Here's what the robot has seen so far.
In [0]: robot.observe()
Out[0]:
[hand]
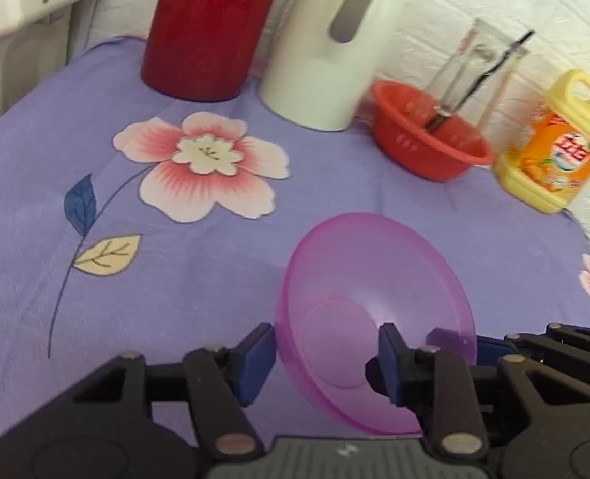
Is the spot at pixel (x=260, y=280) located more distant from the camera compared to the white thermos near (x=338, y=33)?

no

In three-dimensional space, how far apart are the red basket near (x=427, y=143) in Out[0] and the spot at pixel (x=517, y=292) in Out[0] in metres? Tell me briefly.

0.194 m

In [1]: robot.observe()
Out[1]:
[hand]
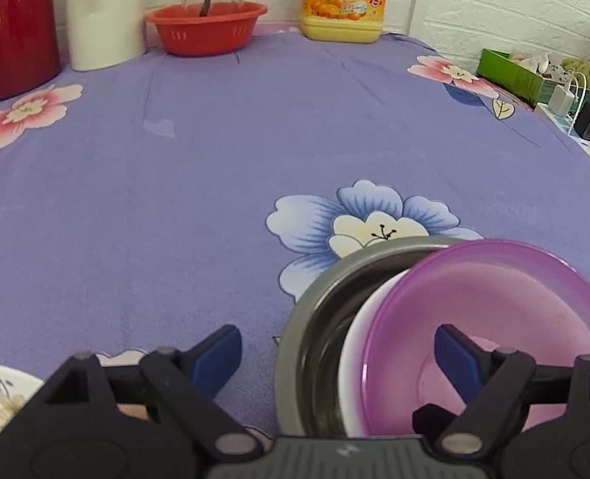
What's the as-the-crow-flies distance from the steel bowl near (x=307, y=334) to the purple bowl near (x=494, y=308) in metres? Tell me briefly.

0.081 m or so.

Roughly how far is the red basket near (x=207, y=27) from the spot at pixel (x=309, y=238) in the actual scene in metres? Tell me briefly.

roughly 0.382 m

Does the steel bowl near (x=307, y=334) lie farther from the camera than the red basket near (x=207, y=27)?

no

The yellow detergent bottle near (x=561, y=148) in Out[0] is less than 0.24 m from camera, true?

no

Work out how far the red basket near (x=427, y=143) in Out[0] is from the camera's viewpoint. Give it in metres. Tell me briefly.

0.401 m.

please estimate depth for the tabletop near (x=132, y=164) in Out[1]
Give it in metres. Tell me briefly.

I'd say 0.286 m.

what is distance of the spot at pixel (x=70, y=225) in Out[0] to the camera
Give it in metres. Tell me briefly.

Approximately 0.235 m.

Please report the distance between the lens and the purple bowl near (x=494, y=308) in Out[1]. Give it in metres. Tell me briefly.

Estimated at 0.150 m.

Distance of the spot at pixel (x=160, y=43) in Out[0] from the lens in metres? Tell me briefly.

Maybe 0.372 m.

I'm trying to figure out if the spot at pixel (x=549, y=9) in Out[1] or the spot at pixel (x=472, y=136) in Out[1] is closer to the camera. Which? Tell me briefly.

The spot at pixel (x=472, y=136) in Out[1] is in front.

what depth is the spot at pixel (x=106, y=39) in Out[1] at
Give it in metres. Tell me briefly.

Looks like 0.449 m.

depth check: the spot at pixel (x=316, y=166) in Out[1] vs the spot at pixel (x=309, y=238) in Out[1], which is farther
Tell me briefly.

The spot at pixel (x=316, y=166) in Out[1].

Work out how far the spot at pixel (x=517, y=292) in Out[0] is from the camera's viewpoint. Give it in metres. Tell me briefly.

That's 0.363 m.

